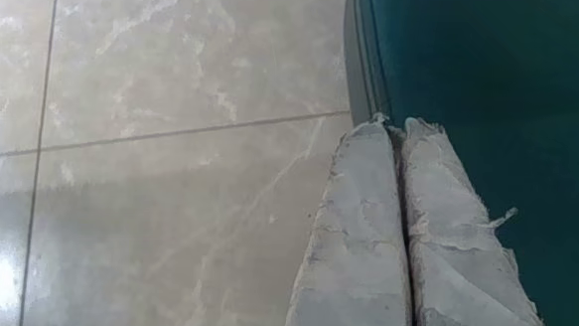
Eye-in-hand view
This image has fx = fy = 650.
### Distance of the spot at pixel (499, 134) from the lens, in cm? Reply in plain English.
The distance between the lens and the spot at pixel (499, 134) is 24.5 centimetres.

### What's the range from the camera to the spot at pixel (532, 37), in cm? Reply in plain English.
The distance between the lens and the spot at pixel (532, 37) is 25.8 centimetres.

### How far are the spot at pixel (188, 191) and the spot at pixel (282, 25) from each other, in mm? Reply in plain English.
The spot at pixel (188, 191) and the spot at pixel (282, 25) sit about 349 millimetres from each other.

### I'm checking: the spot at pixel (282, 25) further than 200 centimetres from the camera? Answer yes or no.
no

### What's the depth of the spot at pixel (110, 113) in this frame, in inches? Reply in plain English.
From where the picture was taken, the spot at pixel (110, 113) is about 39.5 inches away.

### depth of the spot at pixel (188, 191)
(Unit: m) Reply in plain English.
The spot at pixel (188, 191) appears at a camera distance of 0.922 metres.

